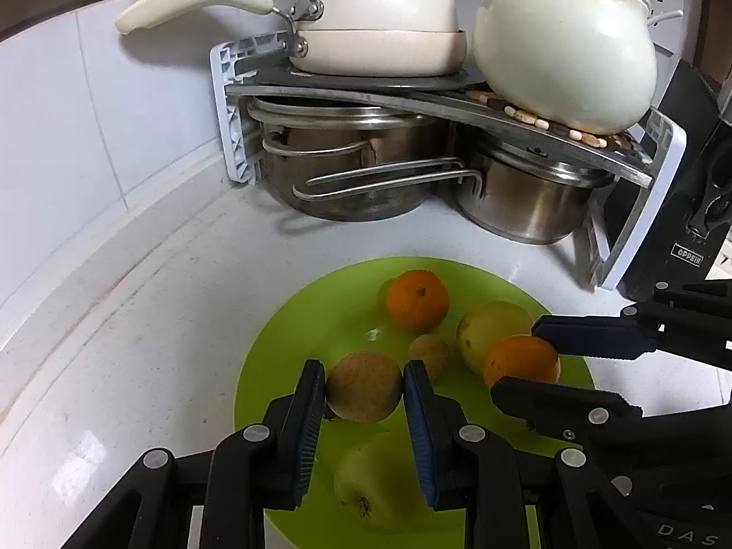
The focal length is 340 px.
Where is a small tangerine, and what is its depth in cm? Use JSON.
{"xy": [418, 299], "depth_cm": 20.4}
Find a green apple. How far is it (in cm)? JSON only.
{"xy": [376, 483], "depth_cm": 12.0}
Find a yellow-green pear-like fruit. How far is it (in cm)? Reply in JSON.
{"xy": [490, 331], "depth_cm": 17.9}
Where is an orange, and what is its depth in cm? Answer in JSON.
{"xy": [520, 360], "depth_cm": 13.2}
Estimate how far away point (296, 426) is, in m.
0.082
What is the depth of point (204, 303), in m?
0.246
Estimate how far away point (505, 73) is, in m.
0.189
